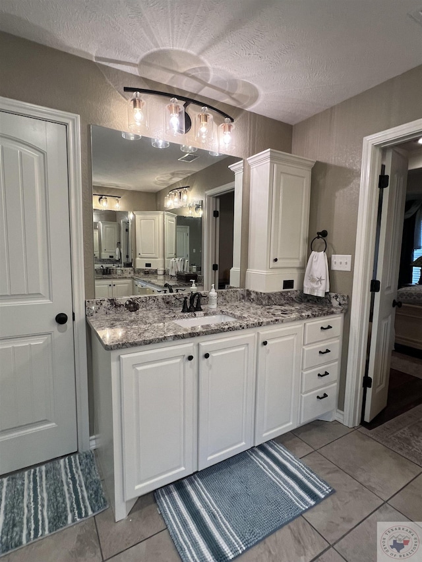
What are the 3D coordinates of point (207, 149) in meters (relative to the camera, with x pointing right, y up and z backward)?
(-0.03, 1.01, -2.14)

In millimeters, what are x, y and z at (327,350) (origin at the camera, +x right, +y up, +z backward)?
(878, -522, -2109)

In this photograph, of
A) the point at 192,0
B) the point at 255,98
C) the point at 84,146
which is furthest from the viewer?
the point at 255,98

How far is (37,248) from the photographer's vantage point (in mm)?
1644

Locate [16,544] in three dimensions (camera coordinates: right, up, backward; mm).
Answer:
(-890, -1204, -1277)

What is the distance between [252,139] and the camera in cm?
232

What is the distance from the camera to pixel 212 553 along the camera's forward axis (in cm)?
125

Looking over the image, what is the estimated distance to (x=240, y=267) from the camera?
2.40m

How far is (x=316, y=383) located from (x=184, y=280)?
4.16 ft

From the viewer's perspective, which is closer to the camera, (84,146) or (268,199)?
(84,146)

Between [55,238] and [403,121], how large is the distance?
2.31 metres

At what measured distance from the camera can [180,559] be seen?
4.02 ft

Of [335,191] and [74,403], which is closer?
[74,403]

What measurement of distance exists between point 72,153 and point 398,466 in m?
2.81

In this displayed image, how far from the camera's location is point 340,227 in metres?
2.19

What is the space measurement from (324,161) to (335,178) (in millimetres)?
192

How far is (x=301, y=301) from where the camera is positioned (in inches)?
96.6

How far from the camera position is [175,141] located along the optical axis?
2.01 metres

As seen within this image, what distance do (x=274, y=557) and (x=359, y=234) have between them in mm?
1930

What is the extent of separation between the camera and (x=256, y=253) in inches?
91.4

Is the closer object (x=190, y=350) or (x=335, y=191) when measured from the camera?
(x=190, y=350)

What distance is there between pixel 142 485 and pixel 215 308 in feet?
3.78

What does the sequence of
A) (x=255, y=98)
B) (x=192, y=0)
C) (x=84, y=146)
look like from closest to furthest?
1. (x=192, y=0)
2. (x=84, y=146)
3. (x=255, y=98)
